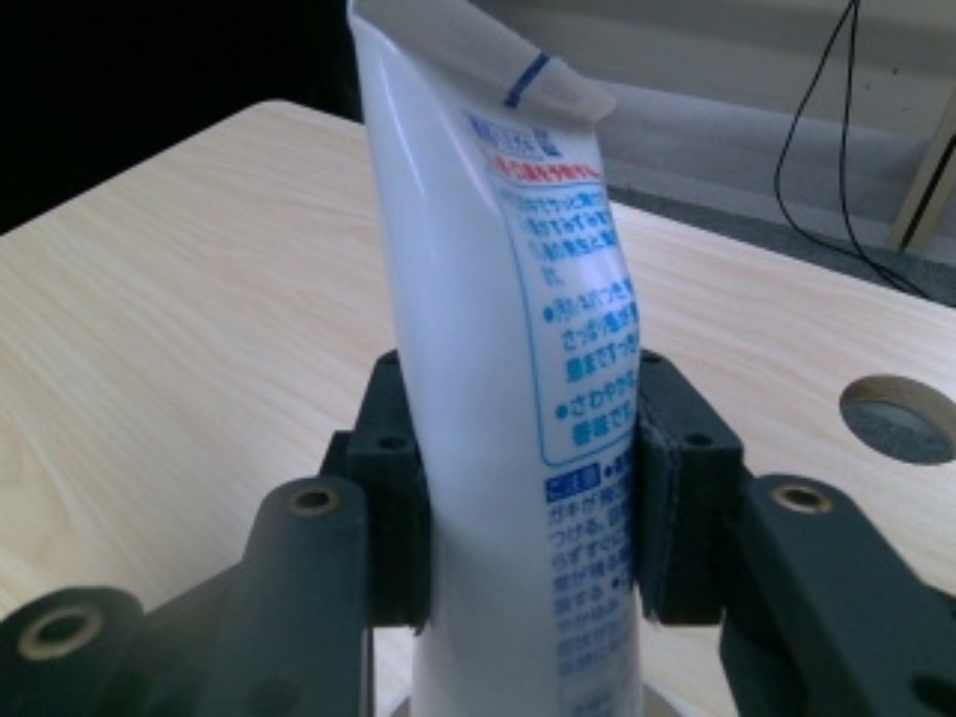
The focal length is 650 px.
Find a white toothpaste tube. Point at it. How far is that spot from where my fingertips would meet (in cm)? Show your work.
Where the fingertips would meet: at (510, 395), depth ≈ 11.2 cm
White toothpaste tube: at (509, 282), depth ≈ 7.6 cm
Ahead = object depth - fingertip depth = 7.6 - 11.2 = -3.6 cm
Right of the fingertips ≈ -0.3 cm
Down from the fingertips ≈ -1.5 cm
Straight-line distance = sqrt(ahead^2 + right^2 + down^2) = sqrt((-3.6)^2 + (-0.3)^2 + (-1.5)^2) = 3.9 cm
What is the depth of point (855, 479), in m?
0.261
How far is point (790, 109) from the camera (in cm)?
125.7
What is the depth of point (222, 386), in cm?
34.2
